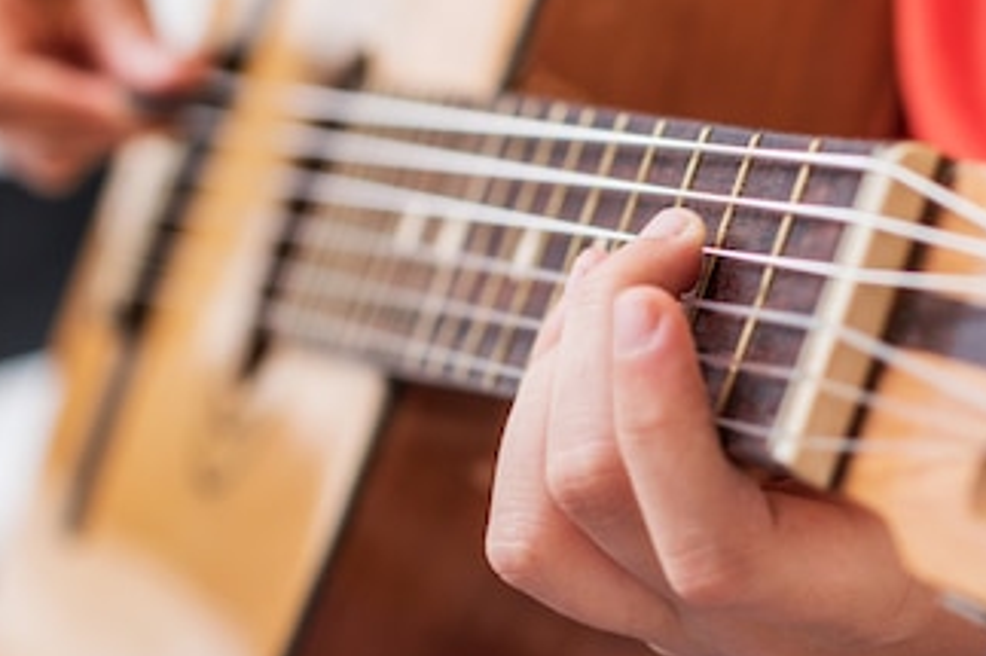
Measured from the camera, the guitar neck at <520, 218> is 898 mm away.
